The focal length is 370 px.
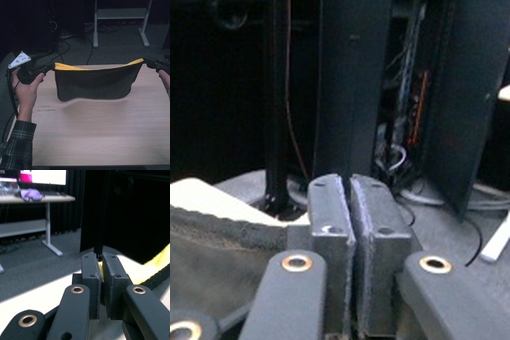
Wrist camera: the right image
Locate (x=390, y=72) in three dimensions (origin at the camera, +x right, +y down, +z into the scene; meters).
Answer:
(0.241, -0.476, 1.823)

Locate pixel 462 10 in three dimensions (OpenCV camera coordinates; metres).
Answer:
(0.555, -0.729, 1.731)

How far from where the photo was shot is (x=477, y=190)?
7.438 ft

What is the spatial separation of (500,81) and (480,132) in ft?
0.743

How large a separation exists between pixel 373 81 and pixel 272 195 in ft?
2.088

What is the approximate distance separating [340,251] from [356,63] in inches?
59.64

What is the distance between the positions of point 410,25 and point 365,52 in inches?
16.26

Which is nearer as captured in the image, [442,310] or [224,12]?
[442,310]

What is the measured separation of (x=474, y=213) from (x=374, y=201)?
2154 mm

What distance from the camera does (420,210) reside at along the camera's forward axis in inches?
82.85

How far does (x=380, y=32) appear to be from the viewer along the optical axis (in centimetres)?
143.0

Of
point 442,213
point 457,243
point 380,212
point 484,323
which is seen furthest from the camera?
point 442,213

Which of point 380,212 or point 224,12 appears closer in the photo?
point 380,212

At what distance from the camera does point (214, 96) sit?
4.924ft

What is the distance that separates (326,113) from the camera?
5.496ft

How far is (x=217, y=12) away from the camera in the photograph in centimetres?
132.3

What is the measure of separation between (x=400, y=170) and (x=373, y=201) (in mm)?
2021

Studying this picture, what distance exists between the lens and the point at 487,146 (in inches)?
88.29

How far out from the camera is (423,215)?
2057mm

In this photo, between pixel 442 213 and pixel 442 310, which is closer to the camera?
pixel 442 310

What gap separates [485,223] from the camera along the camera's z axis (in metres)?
2.017

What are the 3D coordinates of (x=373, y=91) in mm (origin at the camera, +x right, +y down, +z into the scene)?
(135, -325, 1533)

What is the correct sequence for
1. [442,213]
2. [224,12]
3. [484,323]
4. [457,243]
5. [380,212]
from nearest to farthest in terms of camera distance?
[484,323]
[380,212]
[224,12]
[457,243]
[442,213]
